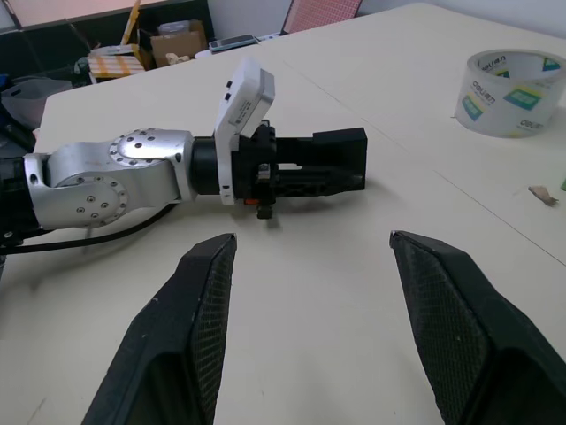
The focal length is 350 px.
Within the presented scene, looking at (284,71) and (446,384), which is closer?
(446,384)

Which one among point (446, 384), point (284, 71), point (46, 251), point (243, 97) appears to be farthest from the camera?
point (284, 71)

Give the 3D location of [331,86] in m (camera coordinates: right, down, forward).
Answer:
(0.077, -0.183, 0.505)

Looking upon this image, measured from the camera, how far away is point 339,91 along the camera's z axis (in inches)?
19.28

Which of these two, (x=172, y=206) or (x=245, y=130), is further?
(x=172, y=206)

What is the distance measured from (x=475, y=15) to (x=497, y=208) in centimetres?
57.5

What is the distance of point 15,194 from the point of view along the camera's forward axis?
244 millimetres

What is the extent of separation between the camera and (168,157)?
0.267m

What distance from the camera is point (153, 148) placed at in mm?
269

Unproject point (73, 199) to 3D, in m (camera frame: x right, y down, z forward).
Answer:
(-0.151, -0.009, 0.255)

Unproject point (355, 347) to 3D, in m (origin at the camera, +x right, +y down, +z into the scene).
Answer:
(0.048, 0.083, 0.214)

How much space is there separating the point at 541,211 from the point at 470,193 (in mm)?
55

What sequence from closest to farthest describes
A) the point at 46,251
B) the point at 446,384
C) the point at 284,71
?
1. the point at 446,384
2. the point at 46,251
3. the point at 284,71

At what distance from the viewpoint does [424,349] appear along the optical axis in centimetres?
8.0

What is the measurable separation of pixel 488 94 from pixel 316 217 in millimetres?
224

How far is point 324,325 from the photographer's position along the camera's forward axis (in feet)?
0.744

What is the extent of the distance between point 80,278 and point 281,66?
45.9 cm

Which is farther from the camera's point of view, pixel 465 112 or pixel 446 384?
pixel 465 112

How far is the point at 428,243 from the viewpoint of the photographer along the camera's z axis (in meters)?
0.086

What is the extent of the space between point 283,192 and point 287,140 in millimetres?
46

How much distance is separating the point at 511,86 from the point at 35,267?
0.460 metres

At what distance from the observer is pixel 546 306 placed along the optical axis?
0.728ft

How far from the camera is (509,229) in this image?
272 mm
